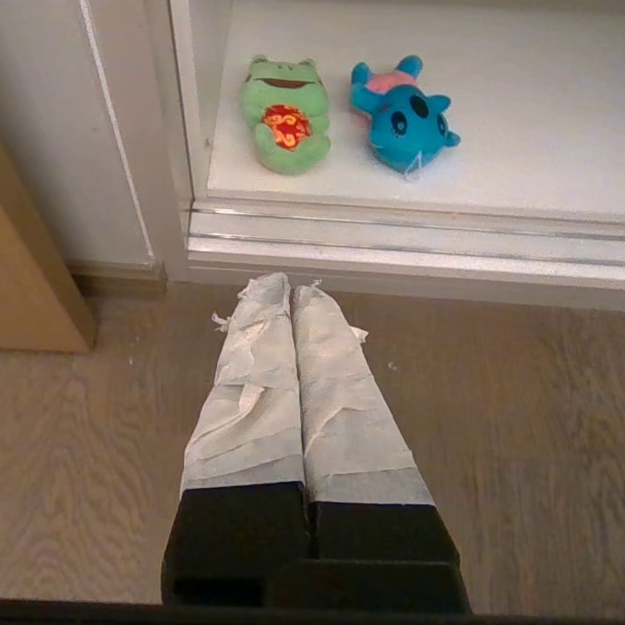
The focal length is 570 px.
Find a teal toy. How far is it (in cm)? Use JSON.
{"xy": [283, 89], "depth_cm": 77.2}
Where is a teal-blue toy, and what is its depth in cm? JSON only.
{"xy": [410, 133], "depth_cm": 73.3}
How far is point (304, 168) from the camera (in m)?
0.786
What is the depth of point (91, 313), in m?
0.793
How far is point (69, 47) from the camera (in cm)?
45.3
